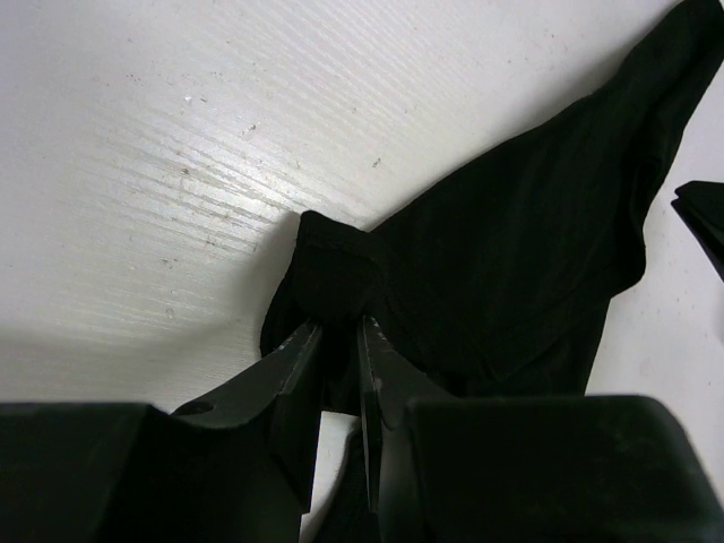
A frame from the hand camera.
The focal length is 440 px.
Pixel (121, 222) closer than pixel (337, 437)? Answer yes or no. Yes.
Could you figure out which of pixel (63, 31) and pixel (70, 410) is farther away? Pixel (63, 31).
Give the depth of pixel (681, 387) relative to the camera. 43.9 cm.
Pixel (112, 114) and pixel (531, 367): which is further from the camera? Pixel (531, 367).
